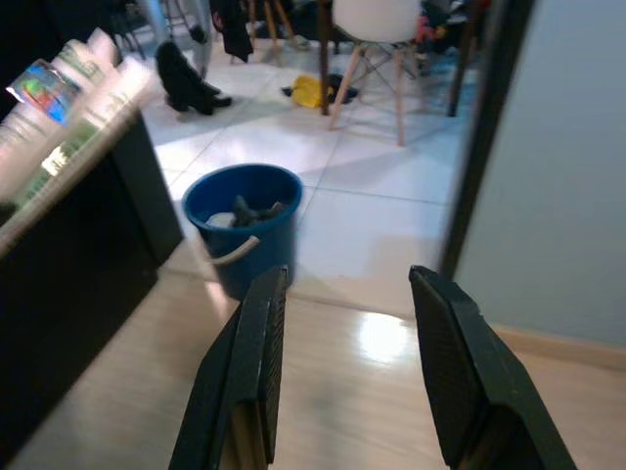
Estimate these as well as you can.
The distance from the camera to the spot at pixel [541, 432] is 6.2cm.
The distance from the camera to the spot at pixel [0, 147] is 18.6cm.
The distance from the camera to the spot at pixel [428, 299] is 9.4cm.
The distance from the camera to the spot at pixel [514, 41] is 49.6cm.
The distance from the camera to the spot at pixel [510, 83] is 53.2cm.
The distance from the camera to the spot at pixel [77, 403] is 85.6cm.
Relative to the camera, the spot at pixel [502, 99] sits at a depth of 55.0cm.
